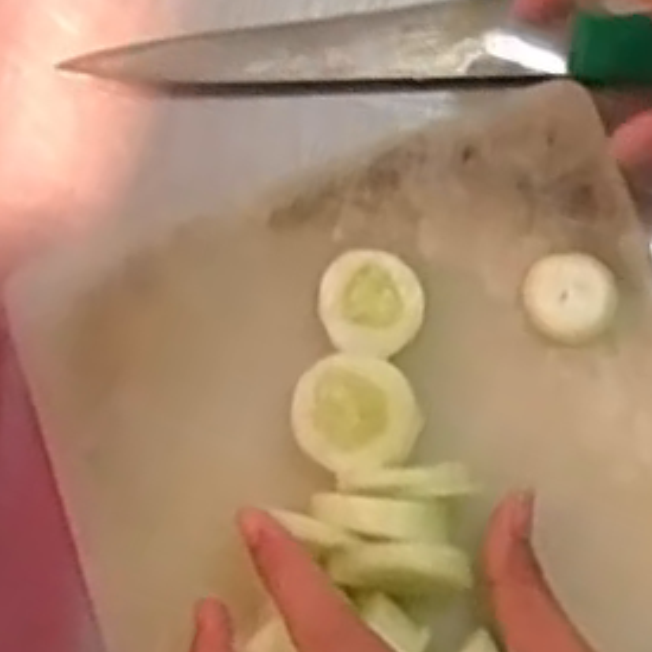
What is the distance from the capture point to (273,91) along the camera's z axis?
20.95 inches

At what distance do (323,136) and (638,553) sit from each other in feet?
0.63

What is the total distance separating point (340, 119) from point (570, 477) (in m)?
0.16

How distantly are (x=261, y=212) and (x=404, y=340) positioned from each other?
7.5cm

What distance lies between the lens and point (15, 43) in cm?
55.3

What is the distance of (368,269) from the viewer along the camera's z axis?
0.51 meters

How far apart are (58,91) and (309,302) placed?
0.13m

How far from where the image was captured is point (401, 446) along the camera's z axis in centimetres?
49.3

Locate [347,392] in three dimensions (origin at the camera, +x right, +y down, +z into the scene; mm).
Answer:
(8, 23, 492)

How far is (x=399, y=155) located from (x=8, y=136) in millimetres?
151

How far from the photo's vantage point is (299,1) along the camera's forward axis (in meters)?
0.54

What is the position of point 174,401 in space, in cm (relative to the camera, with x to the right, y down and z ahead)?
(-5.4, 2.6, 51.5)

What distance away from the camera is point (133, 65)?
0.53m

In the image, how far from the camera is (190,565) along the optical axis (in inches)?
19.67

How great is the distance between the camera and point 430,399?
50.1 cm

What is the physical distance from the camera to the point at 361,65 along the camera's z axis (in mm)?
527

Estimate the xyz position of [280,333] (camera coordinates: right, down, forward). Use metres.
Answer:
(-0.016, 0.002, 0.515)

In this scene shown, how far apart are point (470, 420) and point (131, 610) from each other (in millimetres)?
132
